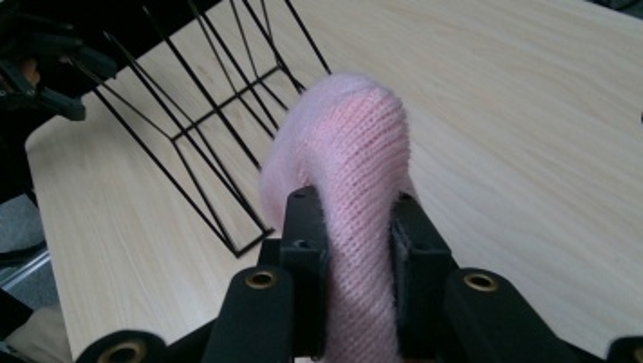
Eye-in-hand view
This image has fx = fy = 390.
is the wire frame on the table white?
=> no, the wire frame is black.
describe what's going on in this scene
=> a black gripper is holding a pink knitted item above a light wood-look table. a black wire rack or basket sits on the table behind it, and part of another dark mechanical device shows at the upper left.
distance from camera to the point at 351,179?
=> Roughly 0.083 meters.
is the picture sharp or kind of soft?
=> a bit soft and grainy
